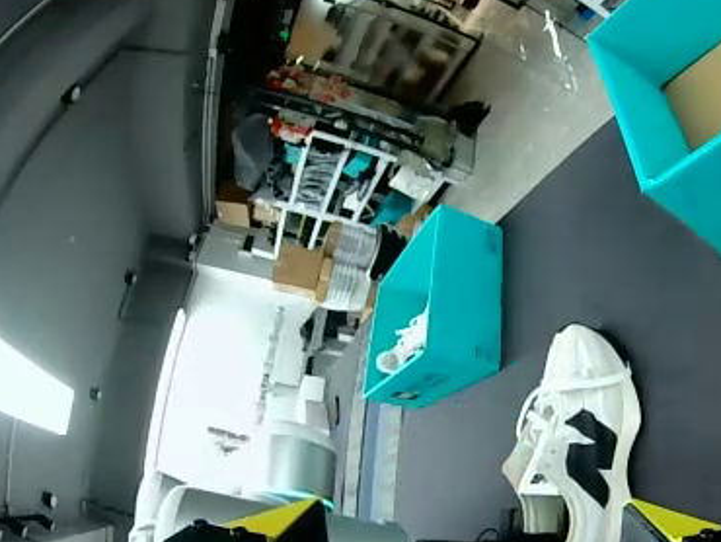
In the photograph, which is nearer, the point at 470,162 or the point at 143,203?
the point at 470,162

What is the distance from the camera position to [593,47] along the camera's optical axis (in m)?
0.391

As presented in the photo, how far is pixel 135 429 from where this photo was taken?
166.41 inches

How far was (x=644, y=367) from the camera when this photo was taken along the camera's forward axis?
0.343 meters

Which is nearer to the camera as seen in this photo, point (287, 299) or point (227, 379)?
point (227, 379)

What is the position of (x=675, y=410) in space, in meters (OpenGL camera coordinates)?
(0.293, -0.123, -0.285)

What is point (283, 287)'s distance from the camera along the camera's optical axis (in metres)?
3.052

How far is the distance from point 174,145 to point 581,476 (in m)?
4.518

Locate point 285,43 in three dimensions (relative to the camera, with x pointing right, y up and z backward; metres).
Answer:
(-1.120, 2.864, -4.577)

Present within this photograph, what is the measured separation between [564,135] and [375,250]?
1339 mm

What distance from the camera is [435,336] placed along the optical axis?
2.032ft

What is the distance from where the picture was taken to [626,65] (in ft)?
1.309

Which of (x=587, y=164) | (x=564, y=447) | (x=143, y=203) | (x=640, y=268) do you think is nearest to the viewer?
(x=564, y=447)

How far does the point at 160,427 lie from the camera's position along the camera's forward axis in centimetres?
431.4

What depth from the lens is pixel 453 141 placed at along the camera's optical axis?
11.526ft

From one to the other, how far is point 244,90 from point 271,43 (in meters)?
1.877

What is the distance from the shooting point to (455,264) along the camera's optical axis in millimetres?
696

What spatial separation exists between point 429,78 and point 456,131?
81.92 inches

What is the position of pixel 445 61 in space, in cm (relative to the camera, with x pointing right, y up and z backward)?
(91.9, 286.2, -495.1)

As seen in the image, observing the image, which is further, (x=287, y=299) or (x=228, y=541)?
(x=287, y=299)

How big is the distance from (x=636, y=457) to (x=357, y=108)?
345.1cm

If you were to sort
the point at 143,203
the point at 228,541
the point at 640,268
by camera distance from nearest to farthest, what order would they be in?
the point at 228,541 < the point at 640,268 < the point at 143,203

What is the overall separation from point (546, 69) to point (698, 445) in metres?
3.174
